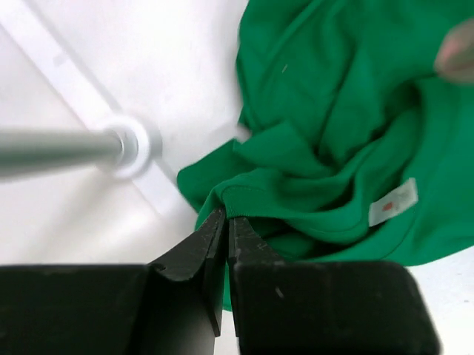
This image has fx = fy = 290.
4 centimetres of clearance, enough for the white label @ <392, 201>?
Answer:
yep
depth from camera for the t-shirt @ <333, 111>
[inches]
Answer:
approx. 8.1 inches
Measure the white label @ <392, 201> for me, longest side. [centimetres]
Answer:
approx. 3.9 centimetres
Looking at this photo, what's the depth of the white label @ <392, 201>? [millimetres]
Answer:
approx. 204 millimetres
